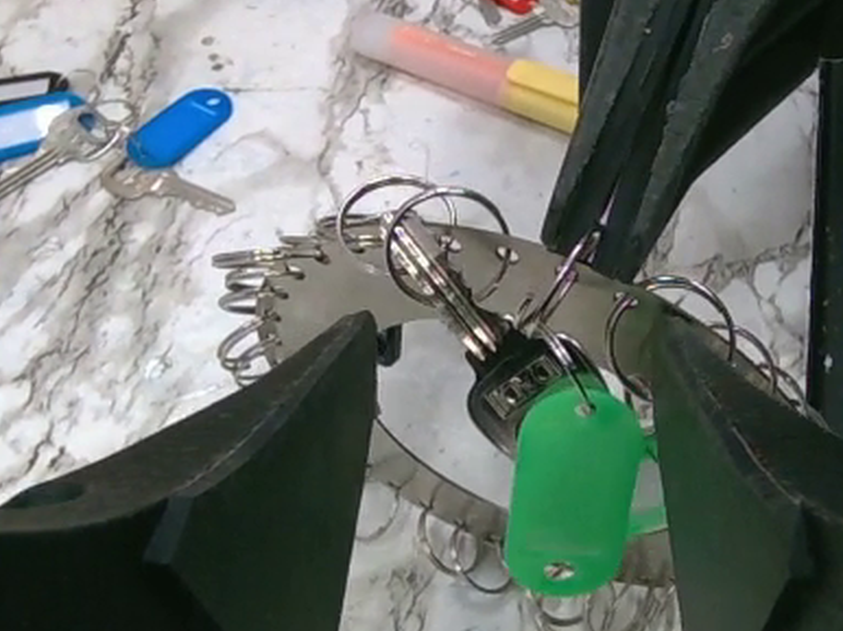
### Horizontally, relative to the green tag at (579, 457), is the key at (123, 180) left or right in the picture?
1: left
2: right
1

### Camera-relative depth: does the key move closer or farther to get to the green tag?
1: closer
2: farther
1

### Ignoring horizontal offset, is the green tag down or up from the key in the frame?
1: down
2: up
1

